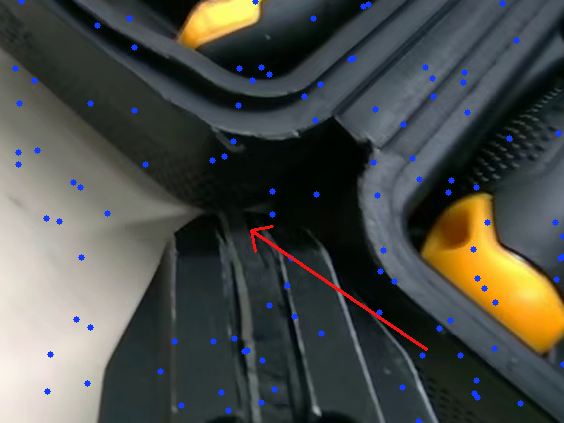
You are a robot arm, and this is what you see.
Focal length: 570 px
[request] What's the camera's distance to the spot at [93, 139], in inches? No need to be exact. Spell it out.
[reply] Four inches.
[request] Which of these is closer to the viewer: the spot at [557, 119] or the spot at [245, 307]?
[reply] The spot at [245, 307].
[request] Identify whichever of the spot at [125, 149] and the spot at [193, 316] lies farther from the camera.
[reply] The spot at [125, 149].
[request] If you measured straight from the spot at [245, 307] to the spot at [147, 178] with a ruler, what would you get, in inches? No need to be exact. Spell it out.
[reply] Two inches.
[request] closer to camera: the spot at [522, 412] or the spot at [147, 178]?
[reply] The spot at [522, 412].
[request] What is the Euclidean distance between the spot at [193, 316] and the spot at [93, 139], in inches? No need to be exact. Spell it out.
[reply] Two inches.
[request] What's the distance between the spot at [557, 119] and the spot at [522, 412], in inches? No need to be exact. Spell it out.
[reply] Two inches.
